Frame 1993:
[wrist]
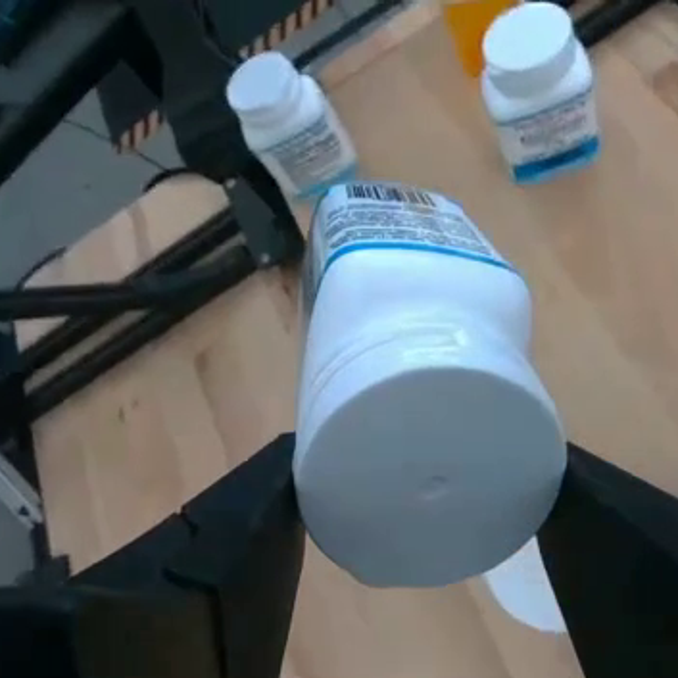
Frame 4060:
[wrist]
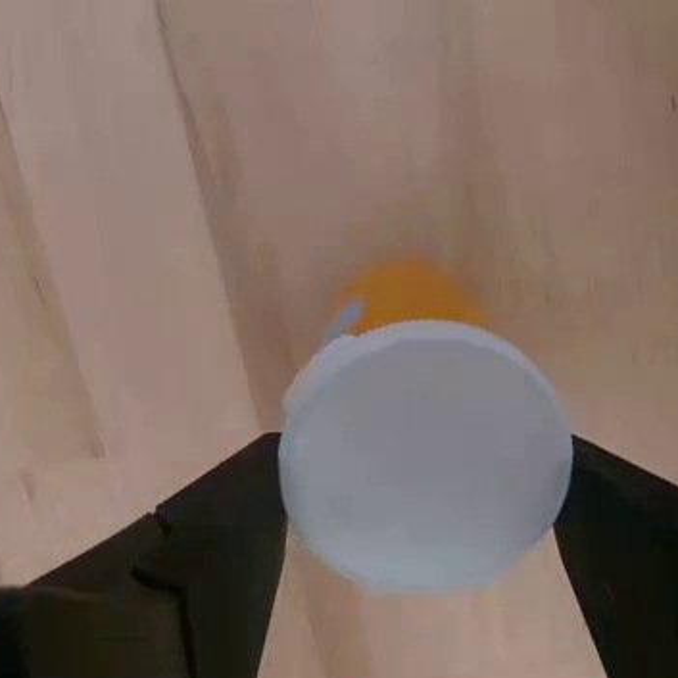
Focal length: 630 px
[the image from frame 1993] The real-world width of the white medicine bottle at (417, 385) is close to 36 millimeters.
